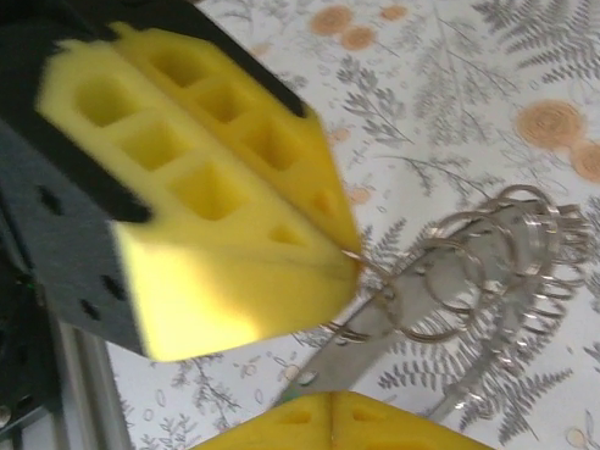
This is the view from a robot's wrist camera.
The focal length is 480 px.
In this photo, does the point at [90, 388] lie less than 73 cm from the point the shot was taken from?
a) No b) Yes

b)

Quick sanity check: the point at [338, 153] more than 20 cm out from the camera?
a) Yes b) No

a)

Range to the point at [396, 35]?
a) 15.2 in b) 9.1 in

a)

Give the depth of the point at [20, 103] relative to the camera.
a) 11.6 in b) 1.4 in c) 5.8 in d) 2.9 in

d)

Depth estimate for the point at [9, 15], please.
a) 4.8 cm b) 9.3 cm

b)

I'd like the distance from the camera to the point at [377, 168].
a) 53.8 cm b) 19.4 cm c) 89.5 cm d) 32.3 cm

d)

